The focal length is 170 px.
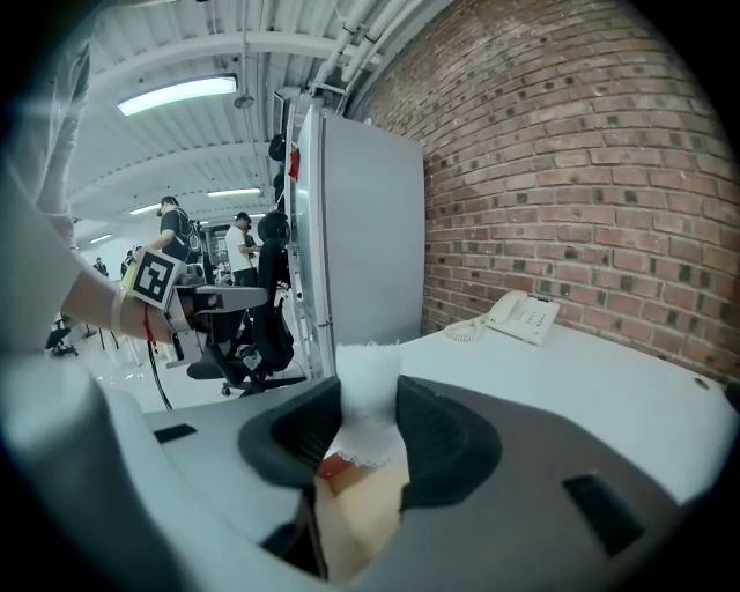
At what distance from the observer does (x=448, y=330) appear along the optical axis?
424 mm

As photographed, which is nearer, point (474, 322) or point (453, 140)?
point (474, 322)

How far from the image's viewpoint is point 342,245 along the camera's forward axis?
0.619 m

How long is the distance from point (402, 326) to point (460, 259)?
414 mm

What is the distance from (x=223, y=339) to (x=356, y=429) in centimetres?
26.2

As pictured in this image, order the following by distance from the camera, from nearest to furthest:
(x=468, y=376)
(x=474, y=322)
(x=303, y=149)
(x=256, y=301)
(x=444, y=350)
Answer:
(x=256, y=301)
(x=468, y=376)
(x=444, y=350)
(x=474, y=322)
(x=303, y=149)

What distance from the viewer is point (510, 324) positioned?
372 millimetres

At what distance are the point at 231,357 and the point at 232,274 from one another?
211.5 cm

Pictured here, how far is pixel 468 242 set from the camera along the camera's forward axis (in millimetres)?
659

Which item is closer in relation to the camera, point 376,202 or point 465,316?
point 376,202

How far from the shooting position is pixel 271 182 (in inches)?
127.79

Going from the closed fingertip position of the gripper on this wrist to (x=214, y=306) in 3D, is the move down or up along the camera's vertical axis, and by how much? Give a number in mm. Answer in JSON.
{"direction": "up", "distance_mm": 35}

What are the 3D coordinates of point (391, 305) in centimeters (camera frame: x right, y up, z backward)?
(10.0, -5.5, -78.0)

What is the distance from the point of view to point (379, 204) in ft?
2.140

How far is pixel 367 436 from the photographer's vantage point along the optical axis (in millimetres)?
95

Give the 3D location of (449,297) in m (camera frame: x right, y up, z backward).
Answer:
(0.386, -0.020, -0.798)

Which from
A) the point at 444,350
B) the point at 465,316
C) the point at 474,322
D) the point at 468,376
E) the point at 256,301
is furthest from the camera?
the point at 465,316

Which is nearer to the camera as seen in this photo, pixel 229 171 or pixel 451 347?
pixel 451 347

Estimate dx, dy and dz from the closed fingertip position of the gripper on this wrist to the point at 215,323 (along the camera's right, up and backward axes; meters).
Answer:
(-0.233, 0.007, -0.112)

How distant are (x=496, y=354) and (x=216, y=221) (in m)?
6.196

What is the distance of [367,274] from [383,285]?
0.091 m

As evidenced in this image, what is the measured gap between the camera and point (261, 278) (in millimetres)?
666

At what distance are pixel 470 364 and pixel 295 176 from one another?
0.950 m

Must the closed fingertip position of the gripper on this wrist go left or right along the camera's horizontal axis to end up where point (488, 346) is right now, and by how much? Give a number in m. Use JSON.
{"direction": "right", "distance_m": 0.278}

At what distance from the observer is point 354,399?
97mm

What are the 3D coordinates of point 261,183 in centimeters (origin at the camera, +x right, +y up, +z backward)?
(-241.5, 249.1, -317.8)

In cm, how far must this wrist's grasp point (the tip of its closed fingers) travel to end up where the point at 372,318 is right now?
64.2
